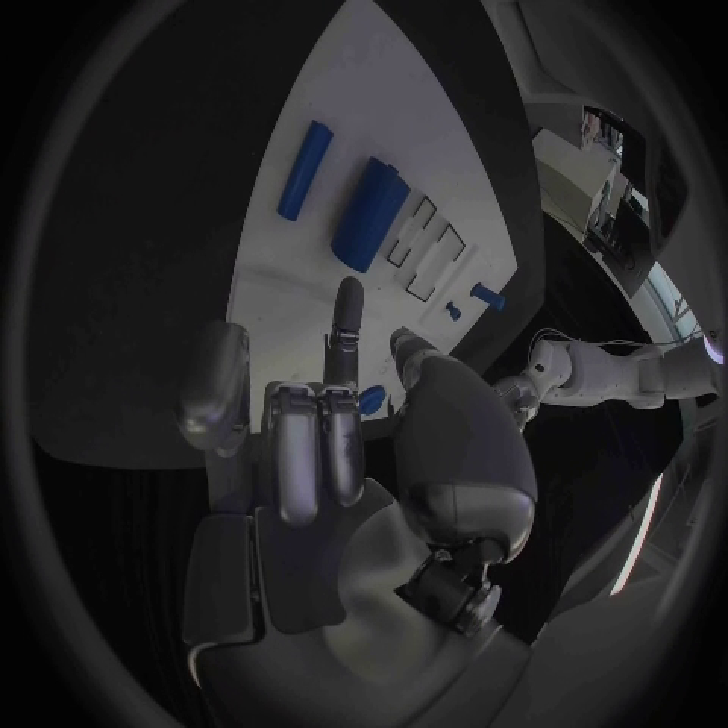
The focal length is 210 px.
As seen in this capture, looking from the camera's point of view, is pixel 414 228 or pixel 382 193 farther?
pixel 414 228

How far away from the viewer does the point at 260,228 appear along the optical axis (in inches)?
4.53

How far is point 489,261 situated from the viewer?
0.788 ft

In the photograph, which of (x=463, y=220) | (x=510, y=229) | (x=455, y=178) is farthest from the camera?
(x=510, y=229)

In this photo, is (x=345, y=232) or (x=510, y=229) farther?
(x=510, y=229)

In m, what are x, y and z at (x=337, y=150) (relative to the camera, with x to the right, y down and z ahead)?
(-0.014, -0.108, 0.103)

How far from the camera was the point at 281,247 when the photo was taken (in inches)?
5.17

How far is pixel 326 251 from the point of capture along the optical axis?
0.490 feet

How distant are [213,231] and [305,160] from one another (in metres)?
0.071

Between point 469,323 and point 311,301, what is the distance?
0.293m

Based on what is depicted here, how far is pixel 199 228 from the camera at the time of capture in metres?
0.097

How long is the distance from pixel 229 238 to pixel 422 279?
6.70 inches

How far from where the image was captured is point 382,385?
0.341 metres

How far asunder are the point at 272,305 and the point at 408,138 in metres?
0.144

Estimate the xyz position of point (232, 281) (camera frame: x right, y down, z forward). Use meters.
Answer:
(-0.094, -0.049, 0.130)

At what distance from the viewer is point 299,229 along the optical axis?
12.9 cm

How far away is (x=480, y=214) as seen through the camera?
0.182 metres

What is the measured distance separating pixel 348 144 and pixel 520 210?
0.263 metres

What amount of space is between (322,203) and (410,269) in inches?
3.71

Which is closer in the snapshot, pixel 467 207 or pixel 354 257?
pixel 354 257

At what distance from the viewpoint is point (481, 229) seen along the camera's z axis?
7.78 inches

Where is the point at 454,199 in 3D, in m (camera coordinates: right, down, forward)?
(0.091, -0.126, 0.159)

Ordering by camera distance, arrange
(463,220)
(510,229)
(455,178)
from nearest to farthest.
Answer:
(455,178)
(463,220)
(510,229)
